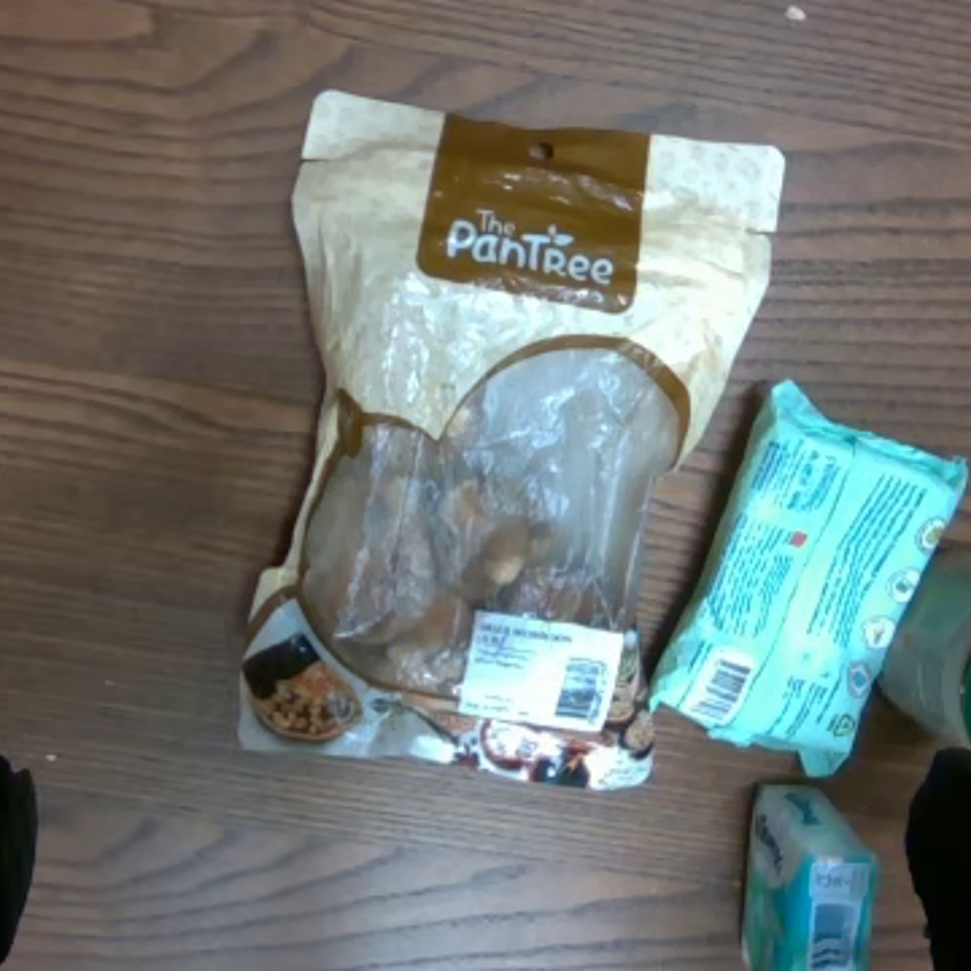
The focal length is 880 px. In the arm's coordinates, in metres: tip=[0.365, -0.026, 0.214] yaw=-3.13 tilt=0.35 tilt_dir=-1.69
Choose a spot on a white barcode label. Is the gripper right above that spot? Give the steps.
White barcode label: pixel (543, 664)
Where the gripper would land: (411, 532)
Gap right in the image ≈ 0.042 m
Gap up in the image ≈ -0.043 m
Image right, in the arm's axes = (cos(yaw), sin(yaw)) = (cos(-3.13), sin(-3.13)) = (-1.000, -0.012)
Image up, in the arm's axes = (-sin(yaw), cos(yaw)) = (0.012, -1.000)
Move = gap right · image right + gap up · image up = 0.042 · (-1.000, -0.012) + (-0.043) · (0.012, -1.000) = (-0.043, 0.042) m
Target = tip + move = (0.365, -0.026) + (-0.043, 0.042) = (0.322, 0.016) m
Length of the move = √((-0.043)² + 0.042²) = 0.060 m
Lined up (within 0.02 m)? 0.060 ≥ 0.02, so no
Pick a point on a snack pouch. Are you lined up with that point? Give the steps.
Snack pouch: pixel (538, 260)
Where the gripper would land: (411, 532)
Gap right in the image ≈ 0.040 m
Gap up in the image ≈ 0.086 m
Image right, in the arm's axes = (cos(yaw), sin(yaw)) = (cos(-3.13), sin(-3.13)) = (-1.000, -0.012)
Image up, in the arm's axes = (-sin(yaw), cos(yaw)) = (0.012, -1.000)
Move = gap right · image right + gap up · image up = 0.040 · (-1.000, -0.012) + 0.086 · (0.012, -1.000) = (-0.039, -0.086) m
Target = tip + move = (0.365, -0.026) + (-0.039, -0.086) = (0.326, -0.112) m
Length of the move = √((-0.039)² + (-0.086)²) = 0.094 m
Lined up (within 0.02 m)? 0.094 ≥ 0.02, so no
